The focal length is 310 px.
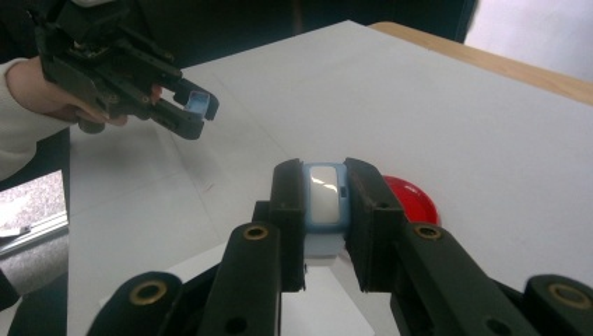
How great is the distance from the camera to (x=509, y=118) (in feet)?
1.032

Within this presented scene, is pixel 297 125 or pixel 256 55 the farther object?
pixel 256 55

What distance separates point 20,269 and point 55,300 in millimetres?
1070

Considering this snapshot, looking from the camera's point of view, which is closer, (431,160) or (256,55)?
(431,160)

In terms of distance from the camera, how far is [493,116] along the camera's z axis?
0.319m

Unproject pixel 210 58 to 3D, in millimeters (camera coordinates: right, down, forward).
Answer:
(-330, -424, 1175)

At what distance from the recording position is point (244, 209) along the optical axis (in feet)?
0.836

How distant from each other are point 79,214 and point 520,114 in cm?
44.4

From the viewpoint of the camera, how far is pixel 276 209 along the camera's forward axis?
7.5 centimetres

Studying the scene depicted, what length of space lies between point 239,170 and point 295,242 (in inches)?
8.80

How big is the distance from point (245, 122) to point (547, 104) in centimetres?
33.3

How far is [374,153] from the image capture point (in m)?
0.293

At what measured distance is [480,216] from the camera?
0.228 m

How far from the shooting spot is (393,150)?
293 mm

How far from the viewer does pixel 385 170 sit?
0.275 m

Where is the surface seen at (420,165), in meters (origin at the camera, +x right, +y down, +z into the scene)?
(0.113, -0.001, 0.275)

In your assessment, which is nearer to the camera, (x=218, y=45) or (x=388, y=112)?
(x=388, y=112)

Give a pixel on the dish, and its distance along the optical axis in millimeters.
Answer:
(414, 198), 230 millimeters
